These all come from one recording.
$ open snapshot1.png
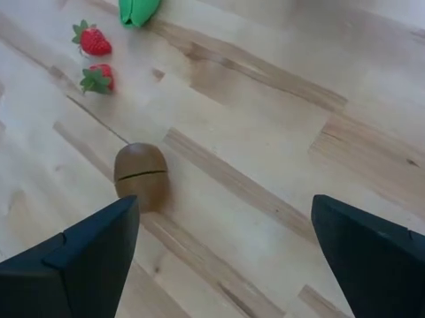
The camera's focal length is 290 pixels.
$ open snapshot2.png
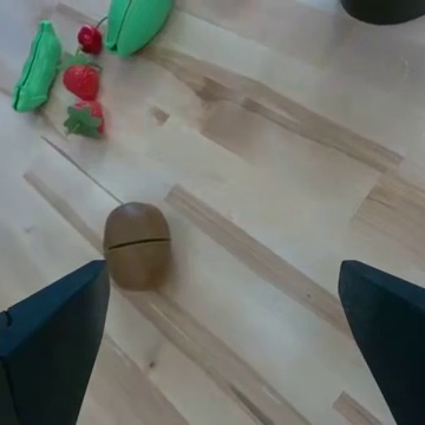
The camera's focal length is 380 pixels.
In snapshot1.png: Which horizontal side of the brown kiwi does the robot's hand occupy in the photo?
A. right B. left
A. right
